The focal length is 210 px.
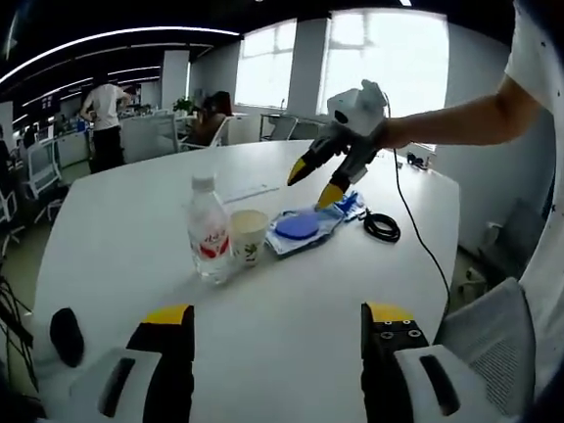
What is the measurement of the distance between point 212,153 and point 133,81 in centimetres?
580.9

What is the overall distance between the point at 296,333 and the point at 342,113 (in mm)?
313

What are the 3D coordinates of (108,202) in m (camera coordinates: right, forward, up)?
(-0.543, 0.477, 0.033)

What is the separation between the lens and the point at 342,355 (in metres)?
0.223

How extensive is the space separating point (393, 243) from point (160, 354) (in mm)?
530

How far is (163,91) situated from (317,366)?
617.9cm

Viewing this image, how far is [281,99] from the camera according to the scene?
3.337 meters

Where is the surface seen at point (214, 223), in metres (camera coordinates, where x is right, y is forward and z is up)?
(-0.088, 0.261, -0.016)

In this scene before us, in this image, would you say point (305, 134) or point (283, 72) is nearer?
point (305, 134)

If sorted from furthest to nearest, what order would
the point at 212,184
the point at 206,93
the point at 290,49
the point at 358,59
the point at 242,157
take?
the point at 206,93 → the point at 290,49 → the point at 358,59 → the point at 242,157 → the point at 212,184

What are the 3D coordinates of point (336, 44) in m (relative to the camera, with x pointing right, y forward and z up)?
(0.806, 2.203, 2.439)

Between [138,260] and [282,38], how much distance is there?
4.129 metres

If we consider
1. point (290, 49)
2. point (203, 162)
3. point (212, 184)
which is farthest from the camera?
point (290, 49)

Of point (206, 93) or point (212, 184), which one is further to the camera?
point (206, 93)

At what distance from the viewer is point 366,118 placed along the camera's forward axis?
24.8 centimetres

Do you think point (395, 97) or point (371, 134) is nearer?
point (371, 134)

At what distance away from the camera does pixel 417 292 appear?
32.7cm

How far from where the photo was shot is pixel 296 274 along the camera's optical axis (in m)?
0.356

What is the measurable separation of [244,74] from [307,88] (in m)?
1.969

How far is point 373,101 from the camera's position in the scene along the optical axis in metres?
0.234

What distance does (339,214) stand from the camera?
50.1cm

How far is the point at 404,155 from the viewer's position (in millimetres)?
2075

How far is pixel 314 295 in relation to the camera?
12.50 inches
